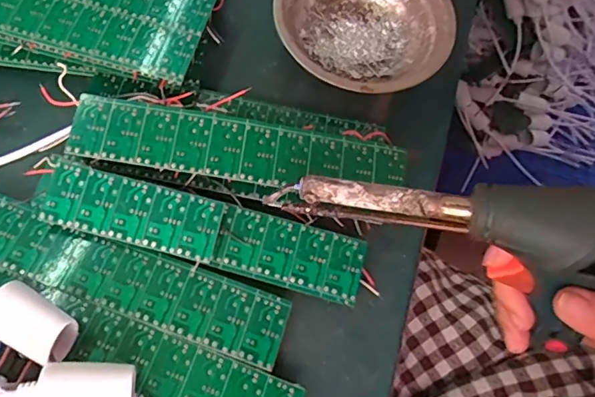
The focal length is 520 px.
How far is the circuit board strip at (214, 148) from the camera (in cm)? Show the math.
Opposite edges: (72, 122), (404, 178)
Actual size: about 20.3 cm
Apparent size = sqrt((404 - 72)^2 + (178 - 122)^2) = 337 px
Distance = focal length * actual size / apparent size = 520 * 20.3 / 337 = 31.3 cm
